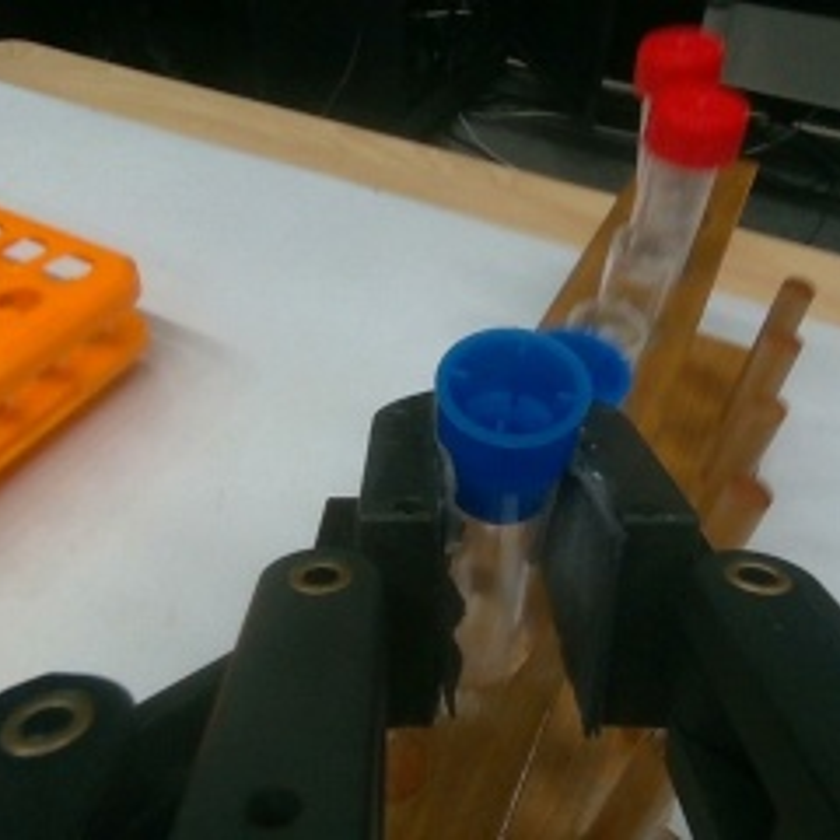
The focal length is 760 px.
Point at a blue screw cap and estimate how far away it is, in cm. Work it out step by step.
Pixel: (509, 460)
Endpoints: (512, 330), (512, 519)
Span in the image = 519 − 330 = 189 px
Real span ≈ 1.9 cm
Depth = focal length × real span / span in the image = 760 × 1.9 / 189 = 7.6 cm
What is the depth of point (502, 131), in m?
1.87
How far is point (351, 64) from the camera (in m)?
1.49
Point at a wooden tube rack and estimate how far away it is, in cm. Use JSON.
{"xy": [708, 397], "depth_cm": 26.8}
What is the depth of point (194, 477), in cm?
25.6
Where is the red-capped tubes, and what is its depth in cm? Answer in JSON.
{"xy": [691, 120], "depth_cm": 16.1}
